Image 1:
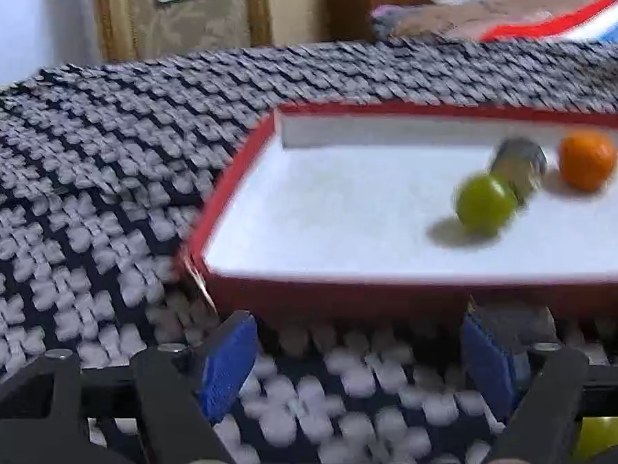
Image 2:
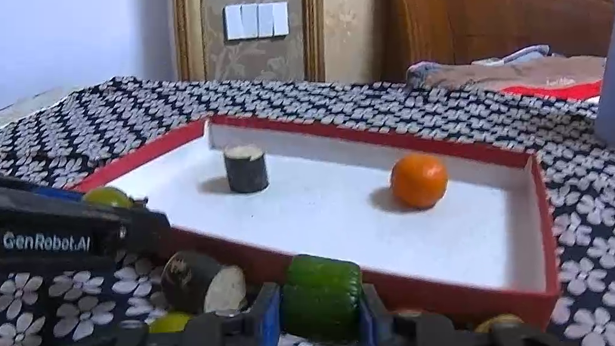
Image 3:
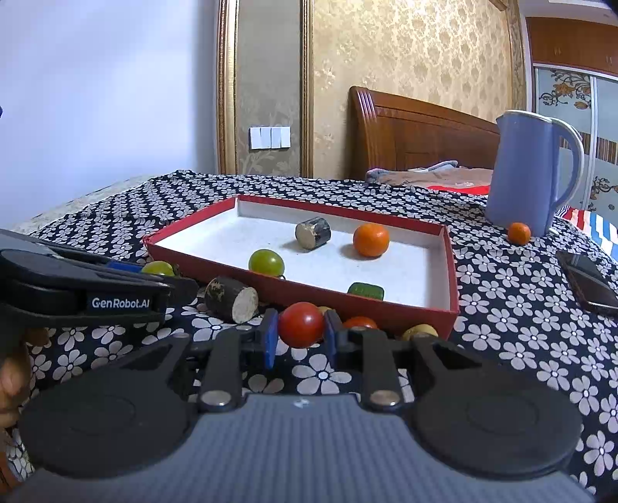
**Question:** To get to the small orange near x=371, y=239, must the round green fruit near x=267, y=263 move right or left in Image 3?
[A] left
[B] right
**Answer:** [B]

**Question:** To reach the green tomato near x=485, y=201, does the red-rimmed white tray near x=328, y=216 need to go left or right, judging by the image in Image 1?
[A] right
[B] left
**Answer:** [A]

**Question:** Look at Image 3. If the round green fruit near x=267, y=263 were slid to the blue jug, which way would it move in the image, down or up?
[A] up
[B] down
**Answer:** [A]

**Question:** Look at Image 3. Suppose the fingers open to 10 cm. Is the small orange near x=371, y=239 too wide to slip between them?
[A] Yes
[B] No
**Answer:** [B]

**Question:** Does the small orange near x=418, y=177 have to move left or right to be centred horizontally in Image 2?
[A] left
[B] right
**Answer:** [A]

